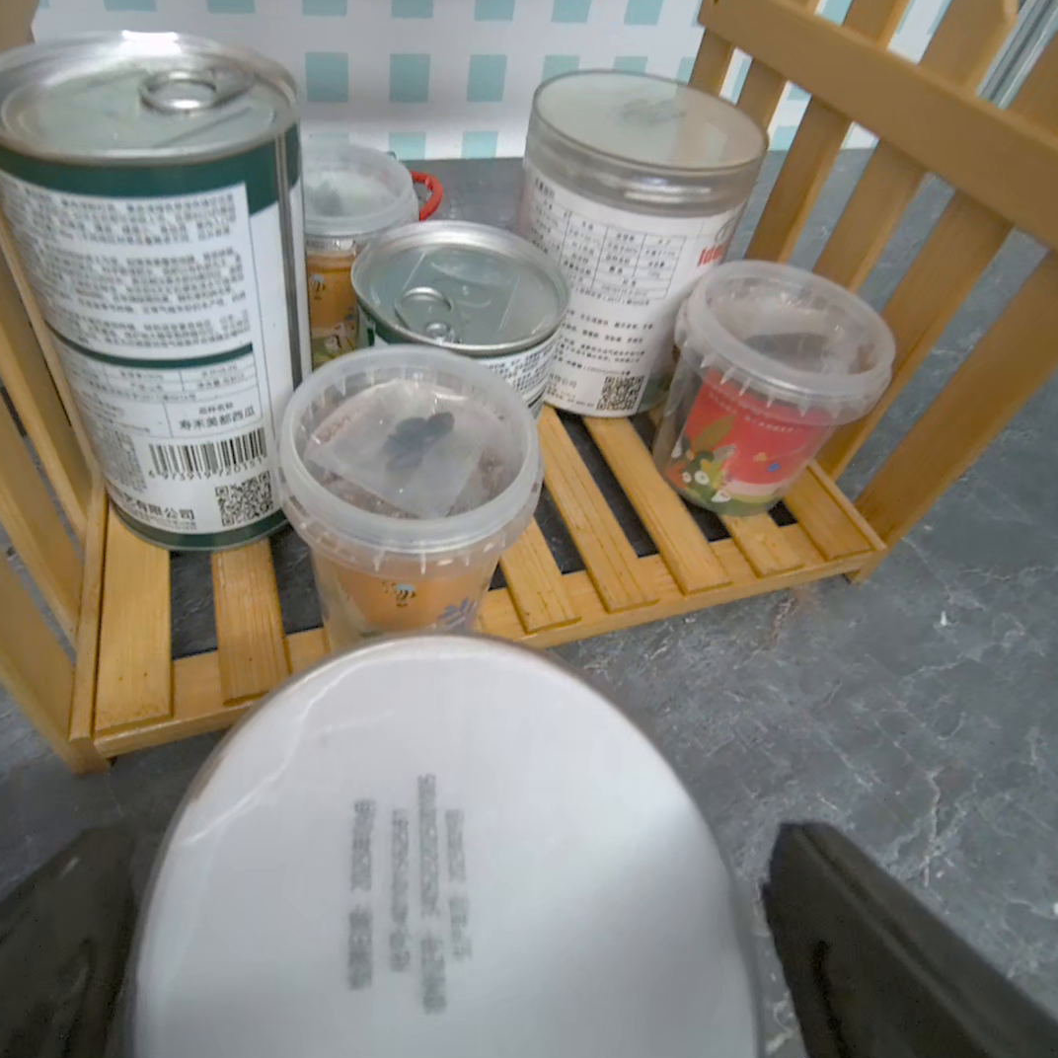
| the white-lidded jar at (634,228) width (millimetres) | 68 |
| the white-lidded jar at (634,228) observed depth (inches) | 8.7 |
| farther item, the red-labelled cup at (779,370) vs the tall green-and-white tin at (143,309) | red-labelled cup |
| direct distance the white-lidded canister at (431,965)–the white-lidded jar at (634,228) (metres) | 0.206 |
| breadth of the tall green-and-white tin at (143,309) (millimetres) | 66 |
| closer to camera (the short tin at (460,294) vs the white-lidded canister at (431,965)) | white-lidded canister |
